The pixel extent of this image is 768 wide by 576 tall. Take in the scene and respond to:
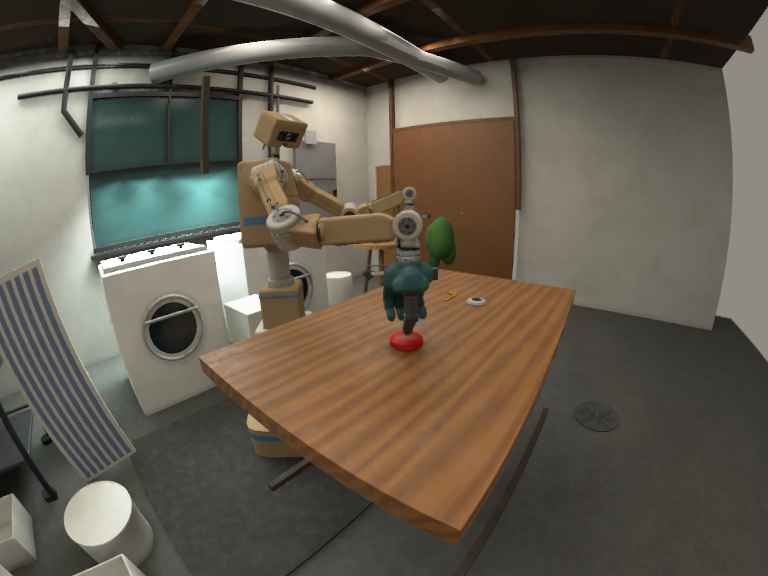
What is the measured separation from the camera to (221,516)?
3.332 ft

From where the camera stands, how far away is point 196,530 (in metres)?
0.913

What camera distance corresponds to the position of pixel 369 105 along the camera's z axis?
451.5 centimetres

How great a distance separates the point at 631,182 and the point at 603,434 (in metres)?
2.796

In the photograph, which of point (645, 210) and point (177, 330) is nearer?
point (177, 330)

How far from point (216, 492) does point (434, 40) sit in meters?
4.258

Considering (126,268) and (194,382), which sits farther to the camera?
(194,382)

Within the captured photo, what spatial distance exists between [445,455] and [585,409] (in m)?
1.705

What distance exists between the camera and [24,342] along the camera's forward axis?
2.418 feet

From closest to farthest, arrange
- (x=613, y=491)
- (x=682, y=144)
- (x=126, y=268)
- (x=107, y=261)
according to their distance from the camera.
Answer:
(x=613, y=491), (x=126, y=268), (x=107, y=261), (x=682, y=144)

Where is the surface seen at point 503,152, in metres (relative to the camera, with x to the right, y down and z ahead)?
(1.438, -1.630, 3.451)

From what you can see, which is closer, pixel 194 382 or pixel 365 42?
pixel 194 382

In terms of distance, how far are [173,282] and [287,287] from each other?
95.6cm

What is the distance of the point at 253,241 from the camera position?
3.891 feet

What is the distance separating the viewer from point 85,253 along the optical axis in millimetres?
1991

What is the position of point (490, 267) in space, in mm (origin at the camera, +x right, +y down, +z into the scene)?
(1360, -262, 3947)

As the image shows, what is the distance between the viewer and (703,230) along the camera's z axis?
2.232 metres

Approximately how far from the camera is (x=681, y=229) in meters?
2.414

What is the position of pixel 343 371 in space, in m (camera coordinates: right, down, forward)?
(-0.098, 0.201, 0.754)

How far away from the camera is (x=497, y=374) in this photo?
2.330 ft

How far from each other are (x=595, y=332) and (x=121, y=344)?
3.856 m

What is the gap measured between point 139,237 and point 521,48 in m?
4.515

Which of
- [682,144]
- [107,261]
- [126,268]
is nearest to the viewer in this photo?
[126,268]
